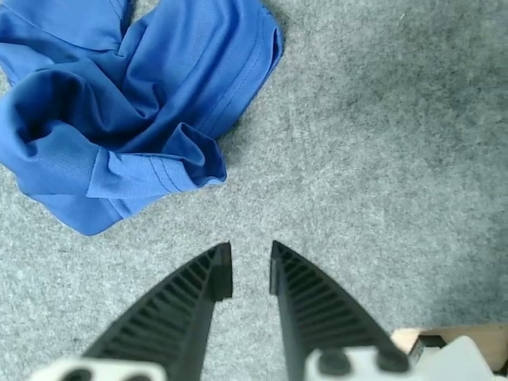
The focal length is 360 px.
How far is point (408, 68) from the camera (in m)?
0.22
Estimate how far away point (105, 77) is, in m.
0.24
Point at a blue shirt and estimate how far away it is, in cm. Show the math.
Pixel: (135, 102)
Opposite edges: (141, 17), (141, 209)
Size in pixels = 209 - 17 = 192 px
Actual size ~ 13.9 cm
Depth = focal length * actual size / size in pixels = 360 * 13.9 / 192 = 26.1 cm
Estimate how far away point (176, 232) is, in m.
0.28
